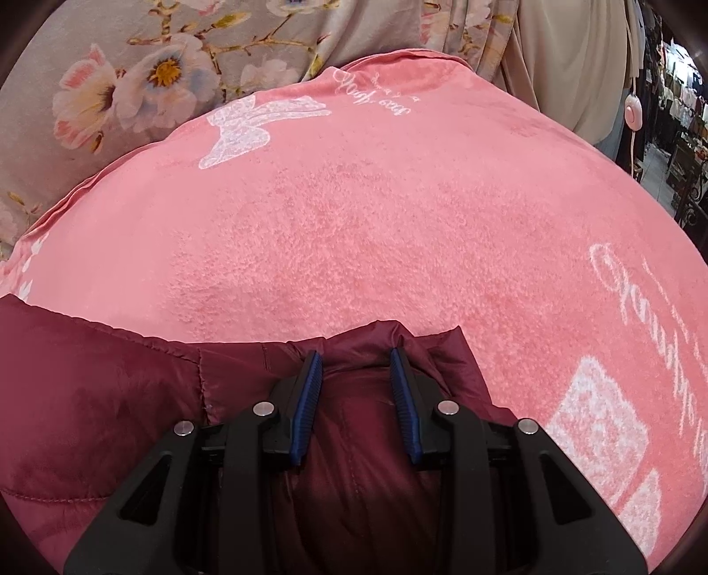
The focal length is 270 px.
Estimate how far from the lens the pink fleece blanket at <376, 221> is. Report lengths in inches. Just the number.
7.6
Estimate how far from the lens pixel <298, 112> is. Report lengths in inches. Just the number.
14.8
Estimate how far from the lens pixel <478, 294> is. Report lengths in inches. Just the number.
5.8
Estimate how far from the lens pixel <365, 228> is. Report lengths in inches. Just the number.
7.5
